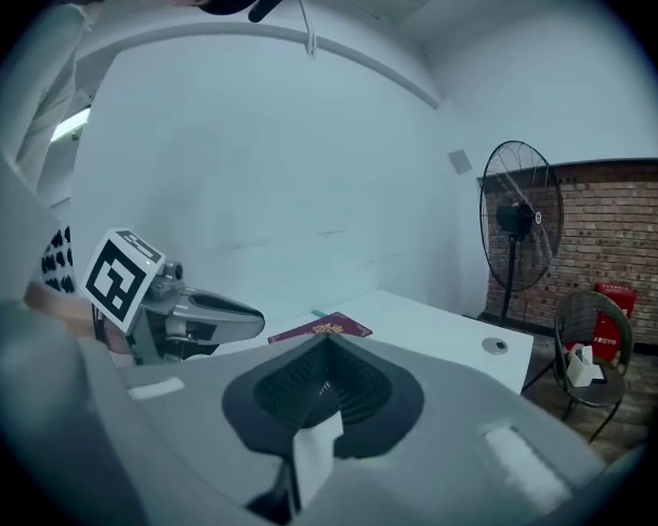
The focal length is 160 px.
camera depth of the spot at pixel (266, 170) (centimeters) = 47.3
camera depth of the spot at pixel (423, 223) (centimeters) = 86.3
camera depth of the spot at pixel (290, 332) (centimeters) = 39.6
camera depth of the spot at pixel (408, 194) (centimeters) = 78.6
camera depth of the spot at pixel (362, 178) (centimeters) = 64.3
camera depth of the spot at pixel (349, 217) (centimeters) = 62.8
